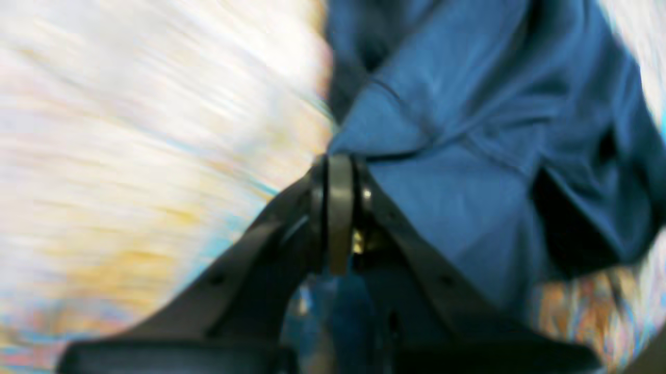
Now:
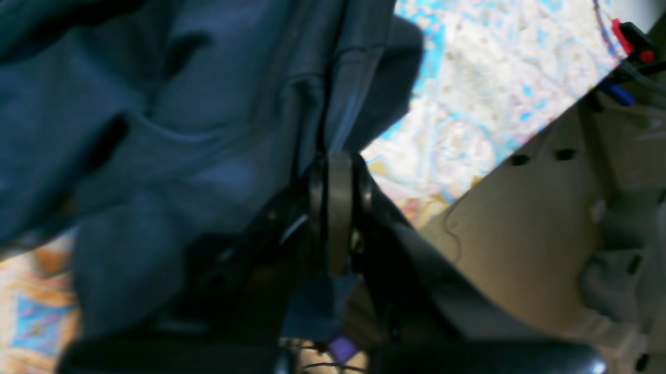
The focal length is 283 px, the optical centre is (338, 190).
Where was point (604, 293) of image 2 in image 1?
out of view
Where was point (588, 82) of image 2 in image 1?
out of view
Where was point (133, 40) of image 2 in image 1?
hidden
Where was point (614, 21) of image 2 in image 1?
out of view
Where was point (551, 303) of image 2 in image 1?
out of view
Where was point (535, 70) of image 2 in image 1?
out of view
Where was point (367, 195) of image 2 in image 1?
on the gripper
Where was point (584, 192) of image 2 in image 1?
out of view
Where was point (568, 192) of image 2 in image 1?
out of view
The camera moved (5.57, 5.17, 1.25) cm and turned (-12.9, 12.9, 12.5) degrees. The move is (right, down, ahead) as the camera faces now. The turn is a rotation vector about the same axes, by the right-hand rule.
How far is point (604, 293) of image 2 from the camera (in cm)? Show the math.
Same point in image 1: out of view, so can't triangulate
Depth by eye ~ 158.9 cm
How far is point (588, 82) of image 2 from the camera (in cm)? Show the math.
Same point in image 1: out of view, so can't triangulate
Depth by eye ~ 36.2 cm
